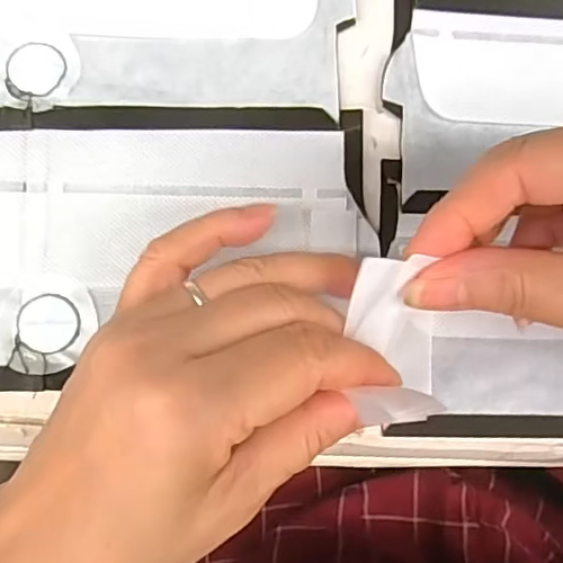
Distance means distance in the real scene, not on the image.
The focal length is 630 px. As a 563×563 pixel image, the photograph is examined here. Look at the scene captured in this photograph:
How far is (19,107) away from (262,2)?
4.10 inches

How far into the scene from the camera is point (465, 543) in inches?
15.35

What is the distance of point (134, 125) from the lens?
9.72 inches

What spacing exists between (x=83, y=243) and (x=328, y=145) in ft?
0.336

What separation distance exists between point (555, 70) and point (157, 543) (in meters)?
0.238

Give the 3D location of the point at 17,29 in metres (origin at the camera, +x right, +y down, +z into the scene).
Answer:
(-0.101, -0.097, 0.245)

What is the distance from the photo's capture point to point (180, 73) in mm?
251

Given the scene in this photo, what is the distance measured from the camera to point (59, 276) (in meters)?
0.238

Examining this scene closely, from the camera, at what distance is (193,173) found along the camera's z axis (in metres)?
0.247

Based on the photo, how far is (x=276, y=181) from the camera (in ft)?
0.821

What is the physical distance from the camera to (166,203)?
24.6cm

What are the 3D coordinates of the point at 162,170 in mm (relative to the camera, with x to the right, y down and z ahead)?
(-46, -43, 247)

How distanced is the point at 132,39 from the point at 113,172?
0.178ft

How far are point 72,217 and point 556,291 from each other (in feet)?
0.565

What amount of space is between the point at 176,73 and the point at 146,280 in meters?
0.096

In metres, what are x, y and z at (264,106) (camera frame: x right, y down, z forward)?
(-0.007, -0.070, 0.252)

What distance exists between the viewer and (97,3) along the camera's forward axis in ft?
0.819

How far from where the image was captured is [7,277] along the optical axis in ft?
0.778
